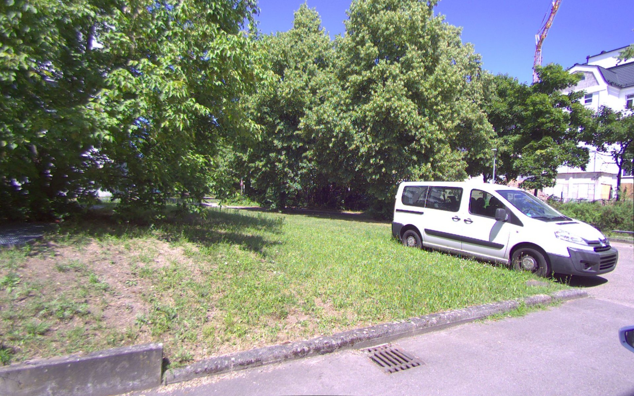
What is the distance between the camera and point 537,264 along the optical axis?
6224mm

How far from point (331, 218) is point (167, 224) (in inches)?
452

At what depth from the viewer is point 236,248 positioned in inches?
200

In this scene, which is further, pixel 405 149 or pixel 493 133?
pixel 493 133

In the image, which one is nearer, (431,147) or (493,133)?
(431,147)

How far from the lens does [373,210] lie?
57.6 ft

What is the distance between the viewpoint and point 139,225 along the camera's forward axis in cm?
573

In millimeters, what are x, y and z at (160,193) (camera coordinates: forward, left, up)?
(5955, 2900, 119)

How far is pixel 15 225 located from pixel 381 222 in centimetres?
1332

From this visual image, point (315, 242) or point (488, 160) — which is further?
point (488, 160)

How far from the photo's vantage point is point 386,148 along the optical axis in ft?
51.1

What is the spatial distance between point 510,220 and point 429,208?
2.08m

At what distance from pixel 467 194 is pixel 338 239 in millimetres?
3179

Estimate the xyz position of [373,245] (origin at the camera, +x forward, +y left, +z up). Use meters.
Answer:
(7.73, -1.29, -1.02)

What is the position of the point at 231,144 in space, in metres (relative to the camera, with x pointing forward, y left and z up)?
(7.60, 2.05, 1.27)

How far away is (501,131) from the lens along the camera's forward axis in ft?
76.8

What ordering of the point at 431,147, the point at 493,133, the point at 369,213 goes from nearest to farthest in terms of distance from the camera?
1. the point at 431,147
2. the point at 369,213
3. the point at 493,133

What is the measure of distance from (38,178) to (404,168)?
13.9 meters

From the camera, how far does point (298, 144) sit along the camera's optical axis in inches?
805

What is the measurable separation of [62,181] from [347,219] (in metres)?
13.1

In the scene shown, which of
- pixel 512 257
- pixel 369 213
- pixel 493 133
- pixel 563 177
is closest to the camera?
pixel 512 257

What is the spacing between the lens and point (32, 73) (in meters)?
3.32

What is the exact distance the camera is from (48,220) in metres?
5.03
